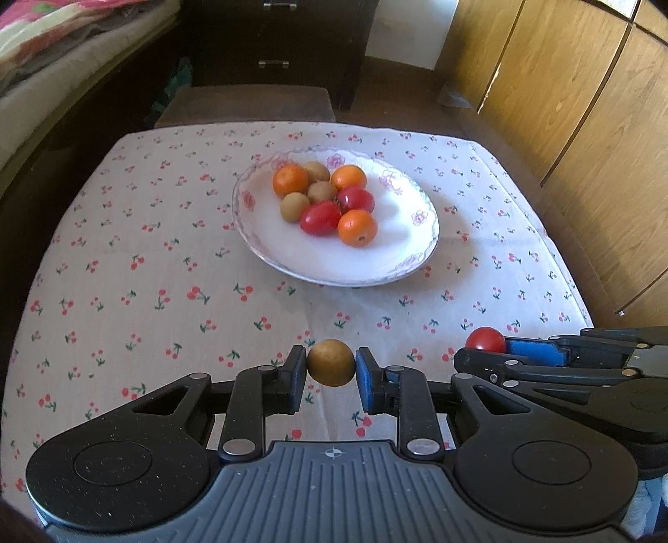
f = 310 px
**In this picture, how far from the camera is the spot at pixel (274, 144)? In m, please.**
0.367

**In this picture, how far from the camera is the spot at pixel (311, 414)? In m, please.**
0.193

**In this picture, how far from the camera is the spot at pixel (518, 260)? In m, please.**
0.310

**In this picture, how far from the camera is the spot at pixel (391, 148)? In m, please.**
0.401

